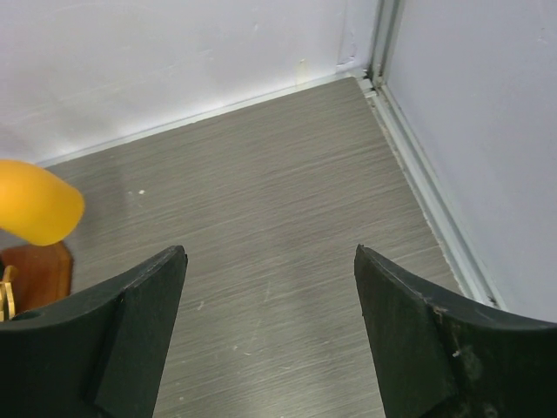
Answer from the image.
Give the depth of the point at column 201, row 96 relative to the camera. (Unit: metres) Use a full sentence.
Along the camera's viewing axis, the point at column 201, row 96 is 0.575 metres out.
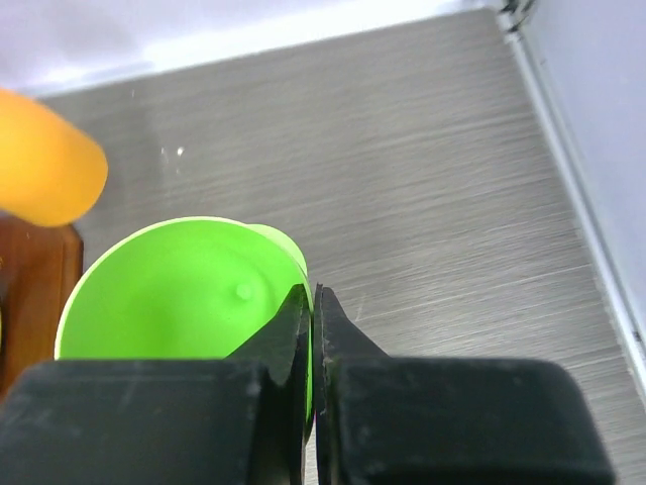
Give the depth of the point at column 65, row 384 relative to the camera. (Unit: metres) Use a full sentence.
Along the camera's viewing axis, the point at column 65, row 384 is 0.033 metres out.
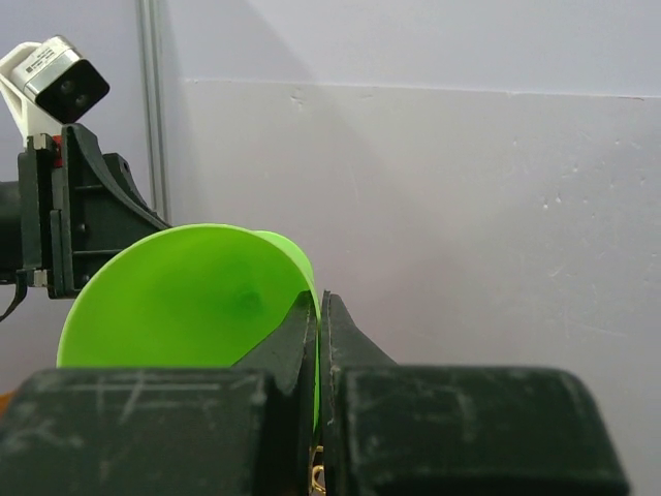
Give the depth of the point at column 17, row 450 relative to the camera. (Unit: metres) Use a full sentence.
Along the camera's viewing axis, the point at column 17, row 450 is 0.030 metres out.
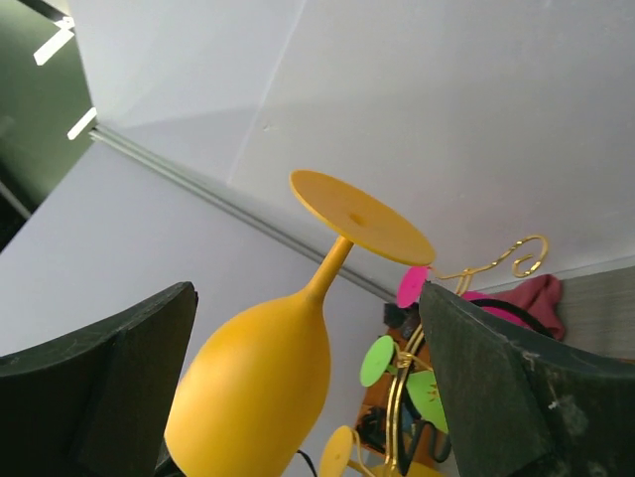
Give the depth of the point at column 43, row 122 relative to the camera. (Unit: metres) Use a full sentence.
Along the camera's viewing axis, the point at column 43, row 122 is 1.944 metres out.
